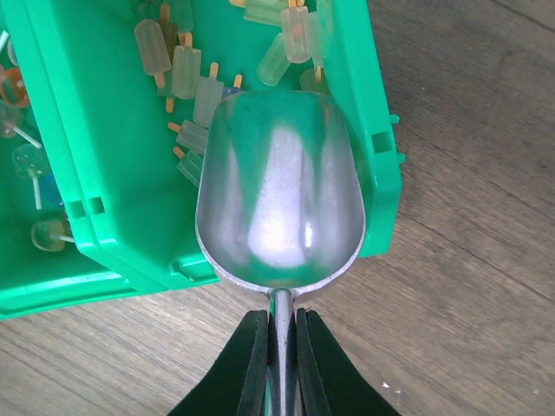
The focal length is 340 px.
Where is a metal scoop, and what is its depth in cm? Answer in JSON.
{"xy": [280, 208], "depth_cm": 10.8}
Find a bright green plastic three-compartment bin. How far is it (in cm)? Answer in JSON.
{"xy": [102, 119], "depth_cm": 14.0}
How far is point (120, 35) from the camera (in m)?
0.169
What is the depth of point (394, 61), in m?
0.185
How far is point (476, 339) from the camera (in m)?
0.206
